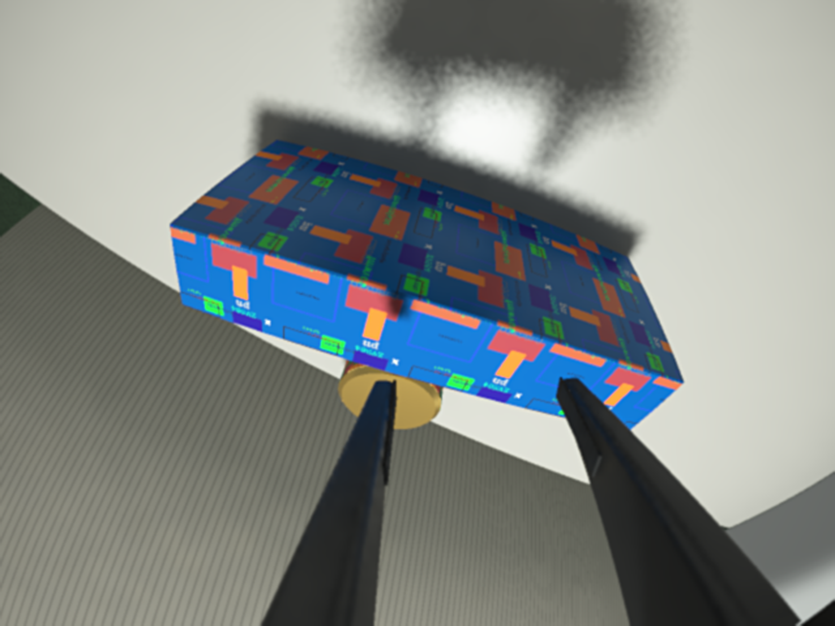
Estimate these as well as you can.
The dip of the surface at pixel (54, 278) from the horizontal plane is 90°.
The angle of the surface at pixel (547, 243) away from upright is 0°.
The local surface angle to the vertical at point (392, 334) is 90°.
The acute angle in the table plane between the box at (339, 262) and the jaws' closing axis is 17°.
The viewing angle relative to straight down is 42°.
